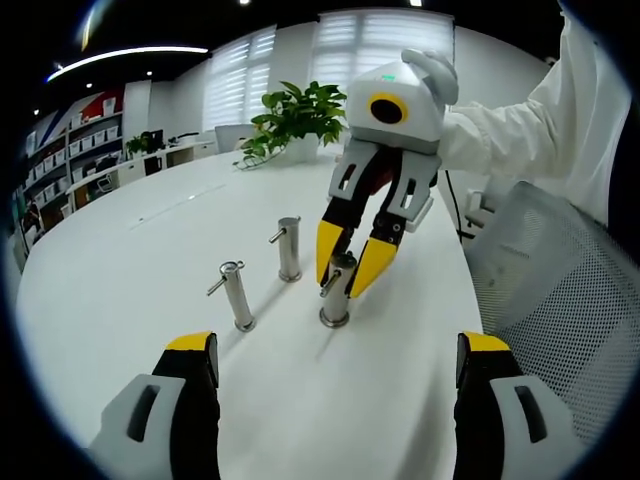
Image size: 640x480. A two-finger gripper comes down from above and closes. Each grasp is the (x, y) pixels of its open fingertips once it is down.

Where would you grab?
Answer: [[262, 258], [306, 247]]

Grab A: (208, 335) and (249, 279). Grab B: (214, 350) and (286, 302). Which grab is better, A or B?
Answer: A

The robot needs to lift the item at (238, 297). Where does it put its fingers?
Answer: [[207, 299], [261, 308]]

